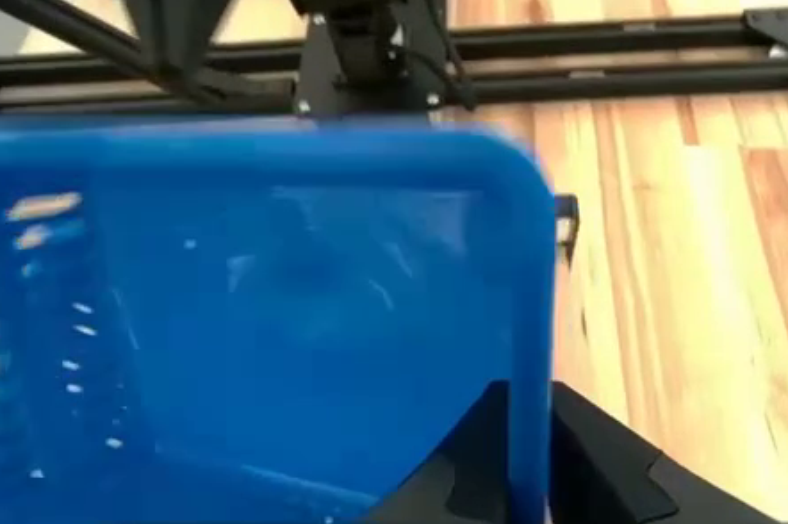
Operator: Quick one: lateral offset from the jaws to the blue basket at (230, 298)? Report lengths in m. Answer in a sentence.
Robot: Compared with the fingertips, the blue basket at (230, 298) sits off to the side by 0.090 m to the left.
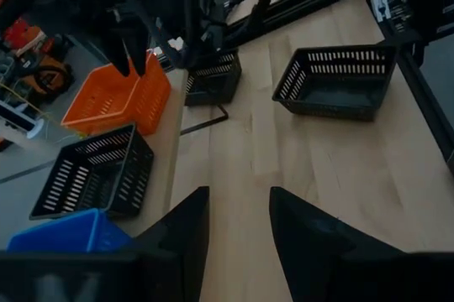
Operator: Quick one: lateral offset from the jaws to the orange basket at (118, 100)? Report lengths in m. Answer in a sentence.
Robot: Compared with the fingertips, the orange basket at (118, 100) sits off to the side by 0.182 m to the left.
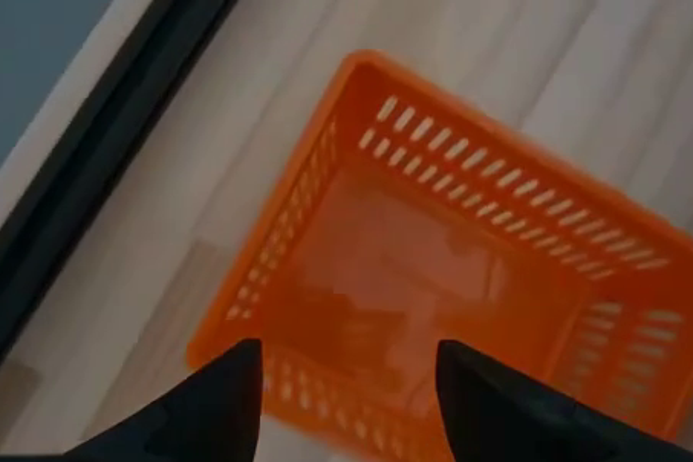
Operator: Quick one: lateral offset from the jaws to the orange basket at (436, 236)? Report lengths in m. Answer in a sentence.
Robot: Compared with the fingertips, the orange basket at (436, 236) sits off to the side by 0.041 m to the right.
